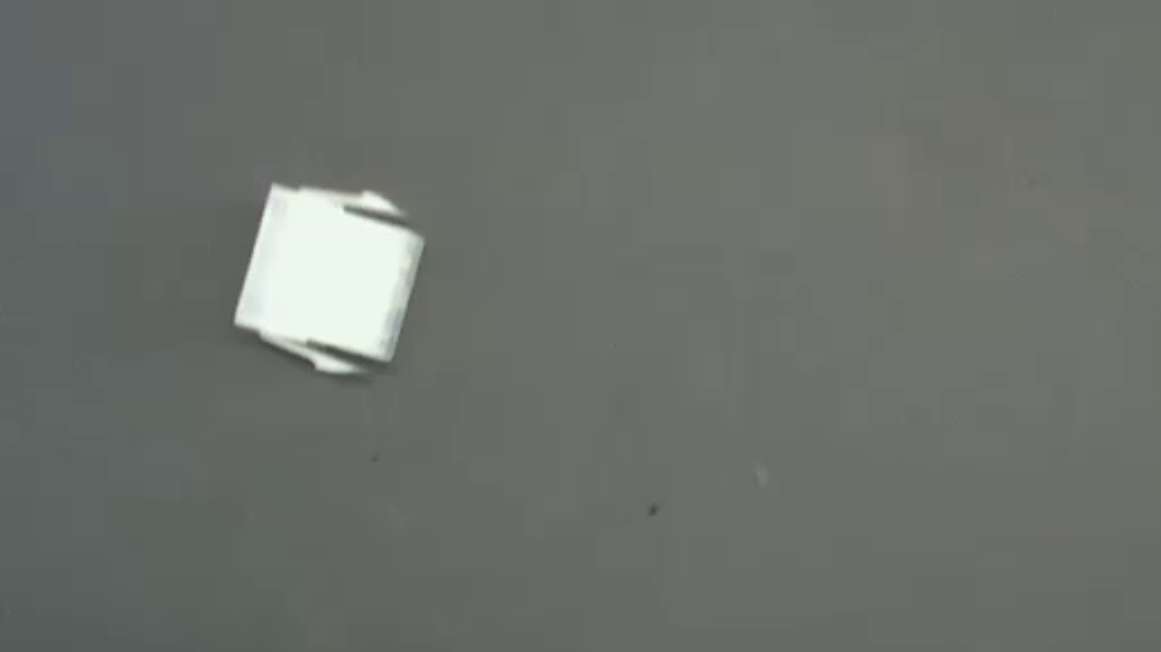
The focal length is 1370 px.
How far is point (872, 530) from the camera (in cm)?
24.2
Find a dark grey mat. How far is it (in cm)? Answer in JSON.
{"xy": [1019, 372], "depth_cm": 24.1}
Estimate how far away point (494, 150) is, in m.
0.244
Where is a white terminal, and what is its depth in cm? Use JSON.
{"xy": [331, 281], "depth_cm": 23.5}
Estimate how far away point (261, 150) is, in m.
0.246
